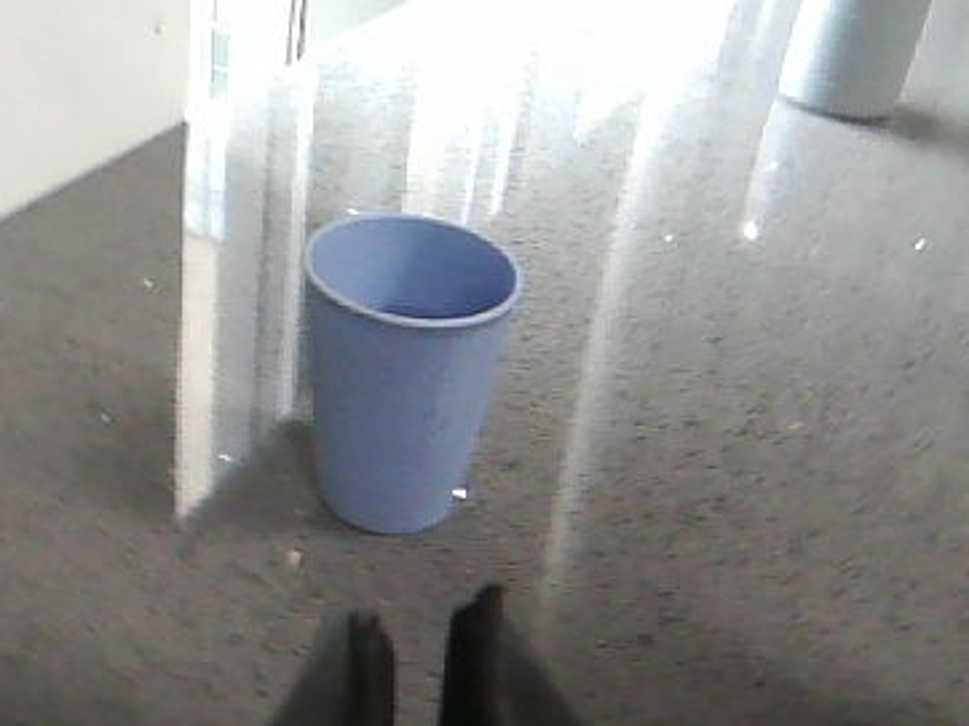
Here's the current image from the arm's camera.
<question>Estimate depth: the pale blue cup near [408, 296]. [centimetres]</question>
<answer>~52.1 cm</answer>
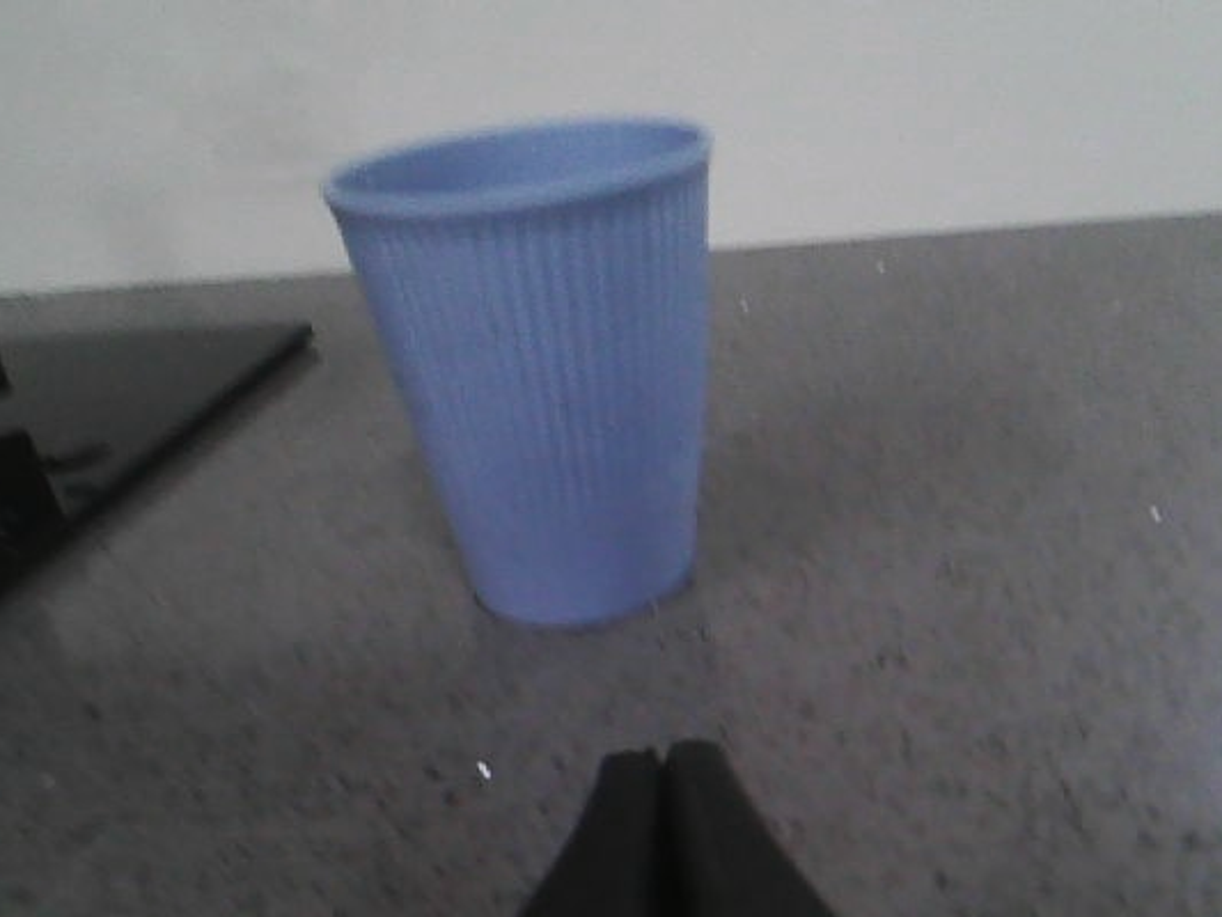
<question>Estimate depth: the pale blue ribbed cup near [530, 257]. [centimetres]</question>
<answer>~21.0 cm</answer>
